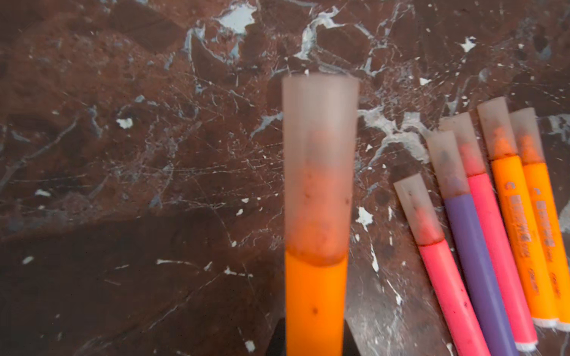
For this photo, is the orange pen at column 315, row 309 or the spot at column 486, row 87 closer to the camera?
The orange pen at column 315, row 309
At what distance from the camera does the spot at column 519, row 155 appear?
15.1 cm
How far is the spot at column 83, row 166 located from the orange pen at column 315, row 309?
12.1 cm
